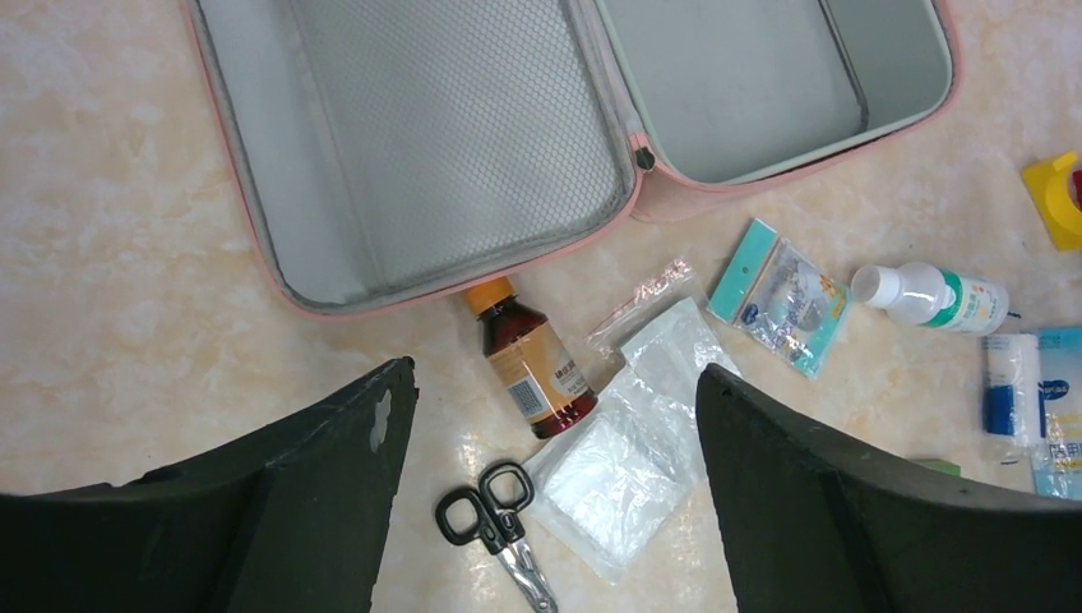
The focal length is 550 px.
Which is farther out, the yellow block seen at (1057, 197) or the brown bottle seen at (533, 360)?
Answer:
The yellow block is more distant.
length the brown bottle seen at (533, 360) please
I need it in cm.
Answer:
I'd guess 9.8 cm.
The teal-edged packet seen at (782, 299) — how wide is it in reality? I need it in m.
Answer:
0.093 m or so.
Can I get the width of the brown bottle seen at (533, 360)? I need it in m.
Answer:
0.042 m, roughly.
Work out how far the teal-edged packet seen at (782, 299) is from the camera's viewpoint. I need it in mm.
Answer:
393 mm, roughly.
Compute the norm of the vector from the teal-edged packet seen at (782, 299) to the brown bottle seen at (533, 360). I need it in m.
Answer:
Roughly 0.195 m.
